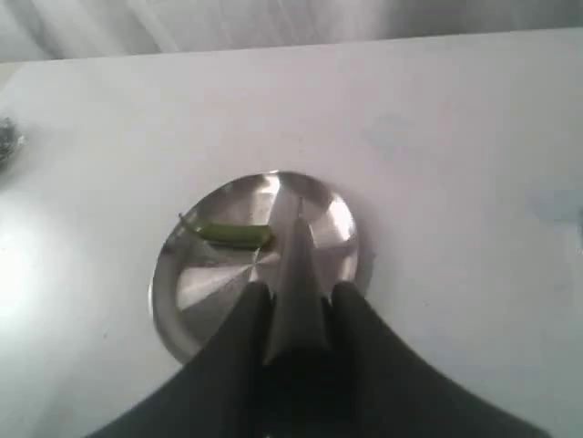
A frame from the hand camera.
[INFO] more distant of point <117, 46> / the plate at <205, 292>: point <117, 46>
